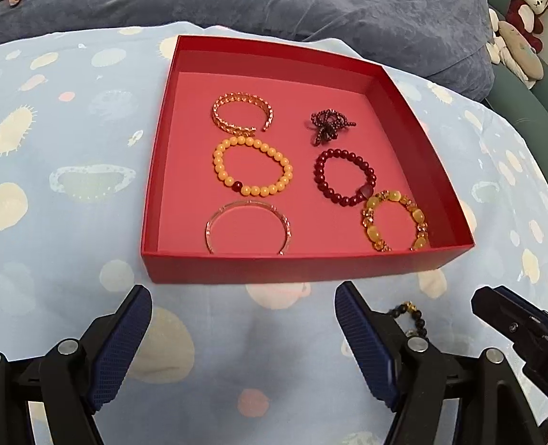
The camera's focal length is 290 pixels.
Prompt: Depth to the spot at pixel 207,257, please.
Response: 145 millimeters.

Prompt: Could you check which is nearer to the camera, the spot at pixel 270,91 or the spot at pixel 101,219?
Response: The spot at pixel 101,219.

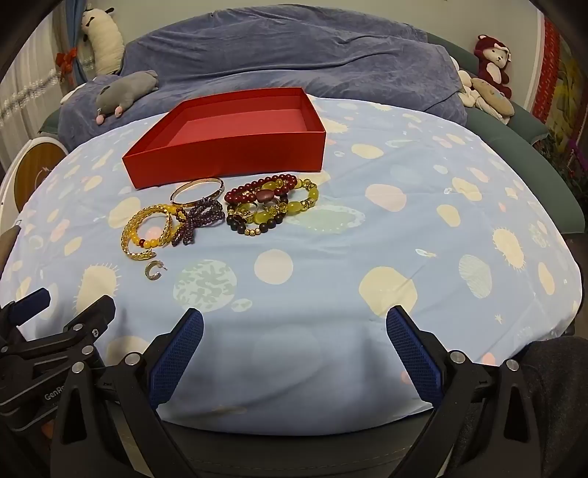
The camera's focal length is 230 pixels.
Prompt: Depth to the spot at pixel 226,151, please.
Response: 221 millimeters.

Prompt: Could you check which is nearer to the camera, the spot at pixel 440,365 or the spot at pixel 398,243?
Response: The spot at pixel 440,365.

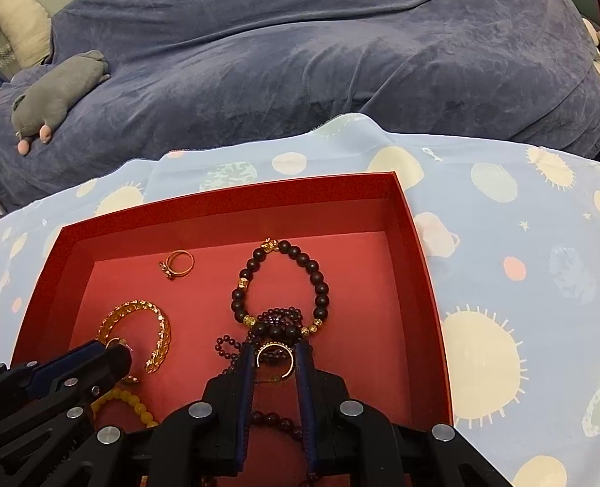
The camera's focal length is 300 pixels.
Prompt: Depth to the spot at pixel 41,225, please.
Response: 281 millimeters.

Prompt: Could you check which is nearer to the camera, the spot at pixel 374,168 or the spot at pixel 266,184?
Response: The spot at pixel 266,184.

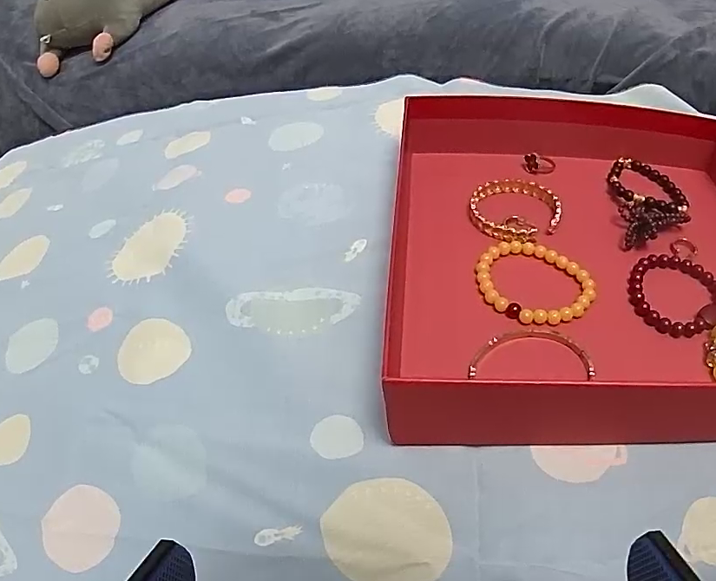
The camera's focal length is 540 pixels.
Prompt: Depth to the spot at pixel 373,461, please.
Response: 225 millimeters.

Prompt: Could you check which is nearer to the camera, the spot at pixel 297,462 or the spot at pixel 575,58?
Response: The spot at pixel 297,462.

